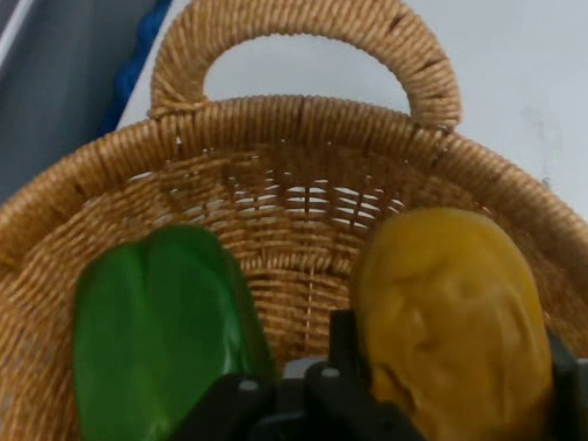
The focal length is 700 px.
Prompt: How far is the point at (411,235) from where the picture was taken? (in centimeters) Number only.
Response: 15.8

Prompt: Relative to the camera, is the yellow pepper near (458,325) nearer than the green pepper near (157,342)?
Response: yes

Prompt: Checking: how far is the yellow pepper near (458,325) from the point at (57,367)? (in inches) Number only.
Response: 8.1

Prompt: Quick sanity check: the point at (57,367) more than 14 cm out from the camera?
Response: yes

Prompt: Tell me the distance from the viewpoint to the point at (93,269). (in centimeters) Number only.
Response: 25.9

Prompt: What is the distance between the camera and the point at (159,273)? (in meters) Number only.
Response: 0.251

